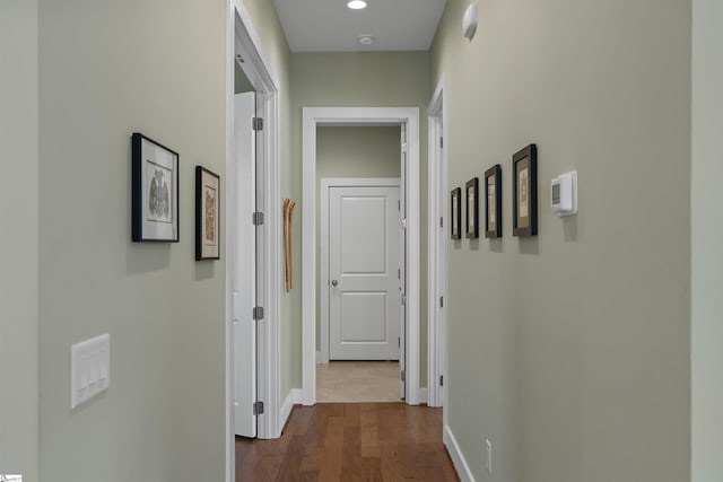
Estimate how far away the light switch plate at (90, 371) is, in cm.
114.8
